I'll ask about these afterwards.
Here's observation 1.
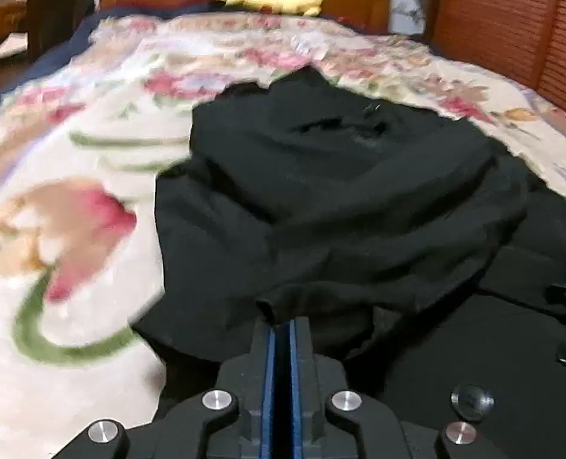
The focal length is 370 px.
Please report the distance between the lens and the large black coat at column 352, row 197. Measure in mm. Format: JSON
{"value_mm": 274}

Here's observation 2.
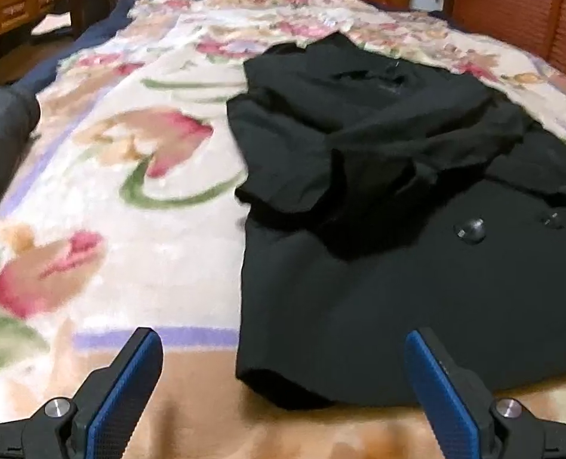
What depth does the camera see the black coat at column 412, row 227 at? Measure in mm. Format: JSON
{"value_mm": 241}

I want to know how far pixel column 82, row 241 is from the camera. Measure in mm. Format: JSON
{"value_mm": 220}

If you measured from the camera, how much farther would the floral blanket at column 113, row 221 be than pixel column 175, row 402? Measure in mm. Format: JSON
{"value_mm": 103}

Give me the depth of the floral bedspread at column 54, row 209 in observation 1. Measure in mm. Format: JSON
{"value_mm": 271}

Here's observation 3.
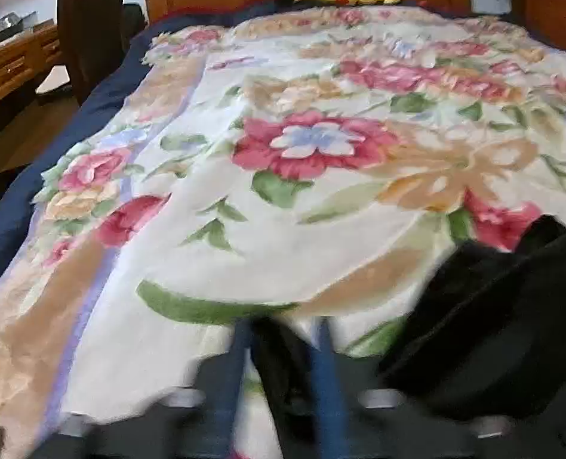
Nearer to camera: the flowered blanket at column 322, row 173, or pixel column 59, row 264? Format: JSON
{"value": "pixel column 59, row 264"}

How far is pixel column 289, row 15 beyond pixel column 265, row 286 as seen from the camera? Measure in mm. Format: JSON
{"value_mm": 835}

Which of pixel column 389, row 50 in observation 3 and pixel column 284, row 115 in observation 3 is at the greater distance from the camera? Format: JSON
{"value": "pixel column 389, row 50 in observation 3"}

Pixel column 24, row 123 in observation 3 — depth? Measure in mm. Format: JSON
{"value_mm": 971}

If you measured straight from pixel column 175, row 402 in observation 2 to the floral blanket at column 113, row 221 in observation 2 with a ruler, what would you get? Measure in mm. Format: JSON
{"value_mm": 148}

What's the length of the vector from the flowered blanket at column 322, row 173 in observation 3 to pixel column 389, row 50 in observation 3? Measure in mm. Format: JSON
{"value_mm": 592}

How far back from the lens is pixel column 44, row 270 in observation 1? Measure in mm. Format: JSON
{"value_mm": 217}

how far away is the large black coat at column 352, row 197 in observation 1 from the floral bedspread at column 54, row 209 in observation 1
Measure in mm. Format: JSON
{"value_mm": 244}

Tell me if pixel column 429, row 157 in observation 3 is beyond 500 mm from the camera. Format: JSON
{"value": false}

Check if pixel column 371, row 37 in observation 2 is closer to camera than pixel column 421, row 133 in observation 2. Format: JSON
{"value": false}

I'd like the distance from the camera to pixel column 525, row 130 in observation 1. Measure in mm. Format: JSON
{"value_mm": 629}

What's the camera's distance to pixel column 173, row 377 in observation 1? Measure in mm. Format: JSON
{"value_mm": 171}

